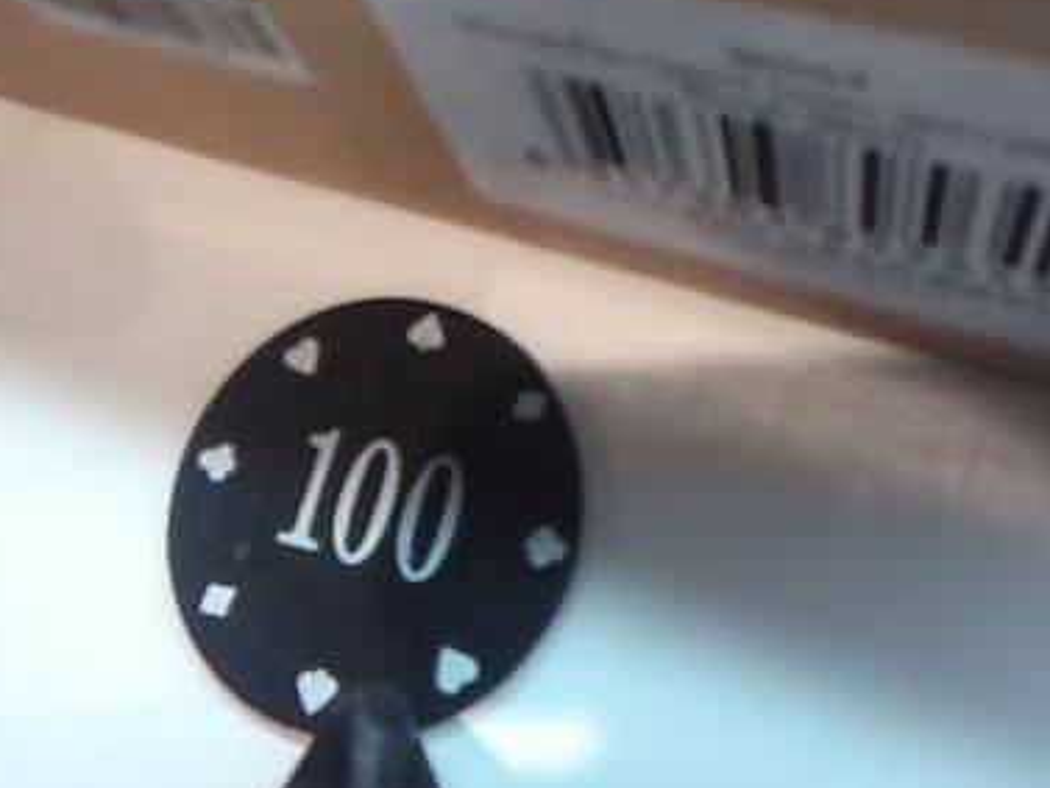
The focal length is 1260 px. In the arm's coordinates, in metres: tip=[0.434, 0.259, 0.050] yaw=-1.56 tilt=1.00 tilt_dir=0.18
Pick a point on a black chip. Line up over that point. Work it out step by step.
Black chip: at (377, 513)
Going straight down, the gripper lands at: (417, 723)
Gap right in the image ~ -0.005 m
Gap up in the image ~ 0.017 m
Image right, in the arm's axes = (cos(yaw), sin(yaw)) = (cos(-1.56), sin(-1.56)) = (0.011, -1.000)
Image up, in the arm's axes = (-sin(yaw), cos(yaw)) = (1.000, 0.011)
Move = gap right * image right + gap up * image up = -0.005 * (0.011, -1.000) + 0.017 * (1.000, 0.011) = (0.017, 0.005) m
Goal = tip + move = (0.434, 0.259) + (0.017, 0.005) = (0.451, 0.264) m
Length of the move = sqrt(0.017**2 + 0.005**2) = 0.018 m
Lined up before moving (within 0.02 m)? 0.018 < 0.02, so yes
